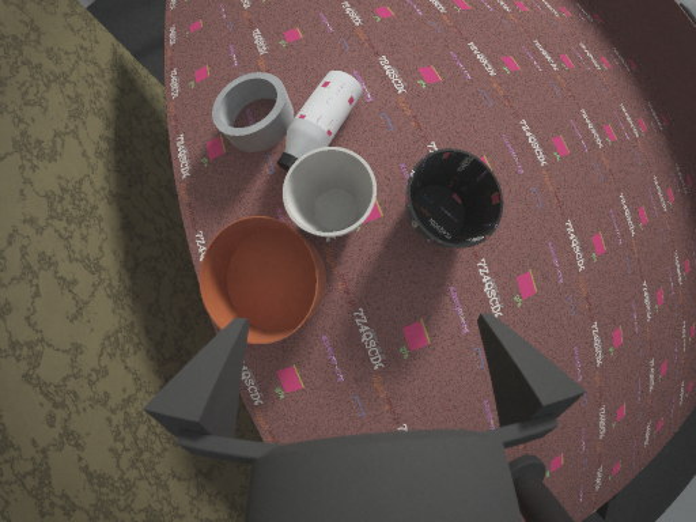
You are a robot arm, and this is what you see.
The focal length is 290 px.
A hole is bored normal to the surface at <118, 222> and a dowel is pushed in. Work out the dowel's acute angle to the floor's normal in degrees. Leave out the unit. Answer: 90
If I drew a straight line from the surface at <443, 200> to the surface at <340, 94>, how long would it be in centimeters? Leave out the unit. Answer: 17.4
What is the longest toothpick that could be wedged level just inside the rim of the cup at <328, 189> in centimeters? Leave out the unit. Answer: 7.9
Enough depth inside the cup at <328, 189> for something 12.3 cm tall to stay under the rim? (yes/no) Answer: no
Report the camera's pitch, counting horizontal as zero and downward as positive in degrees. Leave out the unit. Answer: 86
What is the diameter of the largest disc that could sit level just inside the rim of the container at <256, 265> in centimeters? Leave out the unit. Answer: 12.1
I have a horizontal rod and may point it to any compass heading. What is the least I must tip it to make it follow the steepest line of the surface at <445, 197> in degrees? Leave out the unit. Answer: 1
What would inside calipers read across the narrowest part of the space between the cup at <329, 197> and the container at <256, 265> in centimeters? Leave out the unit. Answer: 0.6
